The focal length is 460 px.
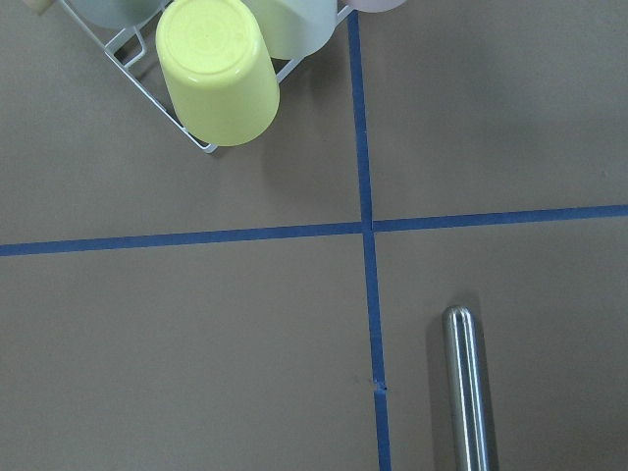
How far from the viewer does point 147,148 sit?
1.320ft

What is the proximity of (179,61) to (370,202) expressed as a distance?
0.664ft

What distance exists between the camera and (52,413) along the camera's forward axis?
0.386 meters

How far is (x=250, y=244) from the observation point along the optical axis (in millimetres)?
393

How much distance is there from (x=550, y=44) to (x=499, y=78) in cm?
5.5

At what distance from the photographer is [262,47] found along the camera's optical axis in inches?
10.12

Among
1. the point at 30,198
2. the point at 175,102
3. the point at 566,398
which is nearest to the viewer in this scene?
the point at 175,102

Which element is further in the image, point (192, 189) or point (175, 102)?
point (192, 189)

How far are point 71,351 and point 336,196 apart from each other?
0.263 m

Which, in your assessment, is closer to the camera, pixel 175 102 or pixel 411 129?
pixel 175 102

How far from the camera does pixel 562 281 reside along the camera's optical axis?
0.383 metres

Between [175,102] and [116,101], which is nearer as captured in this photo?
[175,102]

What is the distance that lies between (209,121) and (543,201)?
0.930 ft

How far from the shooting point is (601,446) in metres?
0.371

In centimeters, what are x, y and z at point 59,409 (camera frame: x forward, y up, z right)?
(38.6, -14.6, -21.7)

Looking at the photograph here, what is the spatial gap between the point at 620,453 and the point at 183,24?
1.482ft

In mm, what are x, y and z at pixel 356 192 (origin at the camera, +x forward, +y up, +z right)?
(394, 39, 36)

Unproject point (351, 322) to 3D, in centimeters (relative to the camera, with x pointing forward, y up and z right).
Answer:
(38.5, -7.1, 3.1)

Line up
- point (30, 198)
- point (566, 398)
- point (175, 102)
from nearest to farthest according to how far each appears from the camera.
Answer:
point (175, 102) → point (566, 398) → point (30, 198)

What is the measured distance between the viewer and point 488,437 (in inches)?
14.30

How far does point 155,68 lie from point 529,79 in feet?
1.082

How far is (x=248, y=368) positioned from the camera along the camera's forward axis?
0.384 m

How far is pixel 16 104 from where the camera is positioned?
409 mm
